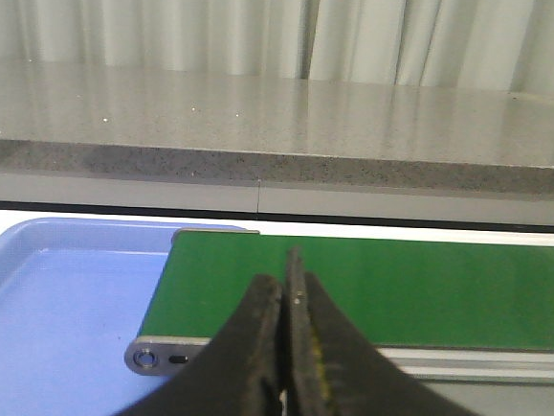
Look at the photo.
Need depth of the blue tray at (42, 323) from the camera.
15.9 in

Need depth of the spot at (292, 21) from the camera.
42.6 in

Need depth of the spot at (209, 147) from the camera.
22.9 in

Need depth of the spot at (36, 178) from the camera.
23.0 in

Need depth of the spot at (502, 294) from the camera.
14.6 in

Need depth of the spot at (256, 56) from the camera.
43.9 in

